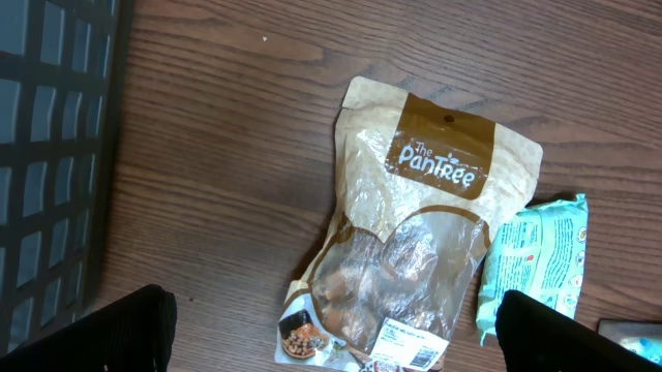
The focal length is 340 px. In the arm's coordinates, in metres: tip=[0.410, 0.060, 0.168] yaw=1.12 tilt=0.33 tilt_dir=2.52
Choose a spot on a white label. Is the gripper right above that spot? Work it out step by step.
White label: pixel (408, 347)
Spot straight below the gripper: (317, 200)
Gap right in the image ≈ 0.067 m
Gap up in the image ≈ -0.104 m
Image right, in the arm's axes = (cos(yaw), sin(yaw)) = (cos(1.12), sin(1.12)) = (0.436, 0.900)
Image up, in the arm's axes = (-sin(yaw), cos(yaw)) = (-0.900, 0.436)
Move = gap right * image right + gap up * image up = 0.067 * (0.436, 0.900) + (-0.104) * (-0.900, 0.436) = (0.123, 0.015) m
Goal = tip + move = (0.410, 0.060) + (0.123, 0.015) = (0.533, 0.075) m
Length of the move = sqrt(0.123^2 + 0.015^2) = 0.124 m
Lined up (within 0.02 m)? 0.124 >= 0.02, so no
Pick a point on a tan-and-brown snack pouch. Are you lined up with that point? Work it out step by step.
Tan-and-brown snack pouch: pixel (438, 168)
Spot straight below the gripper: (317, 200)
Gap right in the image ≈ 0.082 m
Gap up in the image ≈ 0.030 m
Image right, in the arm's axes = (cos(yaw), sin(yaw)) = (cos(1.12), sin(1.12)) = (0.436, 0.900)
Image up, in the arm's axes = (-sin(yaw), cos(yaw)) = (-0.900, 0.436)
Move = gap right * image right + gap up * image up = 0.082 * (0.436, 0.900) + 0.030 * (-0.900, 0.436) = (0.009, 0.087) m
Goal = tip + move = (0.410, 0.060) + (0.009, 0.087) = (0.419, 0.147) m
Length of the move = sqrt(0.009^2 + 0.087^2) = 0.087 m
Lined up (within 0.02 m)? 0.087 >= 0.02, so no
